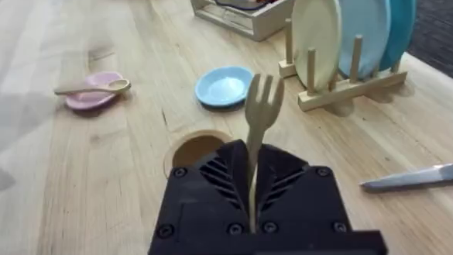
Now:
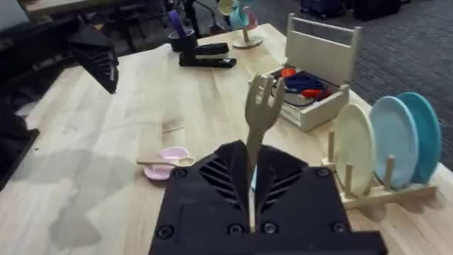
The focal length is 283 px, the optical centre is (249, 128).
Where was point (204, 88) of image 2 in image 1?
[137, 11]
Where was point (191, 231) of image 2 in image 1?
on the gripper
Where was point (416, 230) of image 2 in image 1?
[386, 119]
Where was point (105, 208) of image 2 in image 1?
[18, 148]
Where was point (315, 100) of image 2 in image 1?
[267, 2]
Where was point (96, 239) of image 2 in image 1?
[8, 184]
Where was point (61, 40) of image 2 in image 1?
out of view
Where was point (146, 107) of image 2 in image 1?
[67, 37]
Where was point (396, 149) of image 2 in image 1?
[364, 30]
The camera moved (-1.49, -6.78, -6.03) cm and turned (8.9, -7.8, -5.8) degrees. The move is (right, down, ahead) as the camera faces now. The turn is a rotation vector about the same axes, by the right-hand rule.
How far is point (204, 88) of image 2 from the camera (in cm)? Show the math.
Match in image 1: (137, 11)
Lens distortion: small
Corrected for the turn = (137, 11) rotated by (-8.9, 7.8, 5.8) degrees = (193, 55)
Parallax in y = 55 - 88 = -33 px
Pixels from centre = 55 - 128 = -73 px
Depth = (focal length * move down - pixels from centre * move ahead) / parallax = (283 * (-6.78) - (-73) * (-6.03)) / (-33) = (-1918.74 - 440.19) / (-33) = -2358.93 / (-33) = 71.5 cm
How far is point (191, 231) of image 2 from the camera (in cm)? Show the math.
Match in image 1: it moves with the camera, so can't triangulate
Depth by eye ~ 10.8 cm
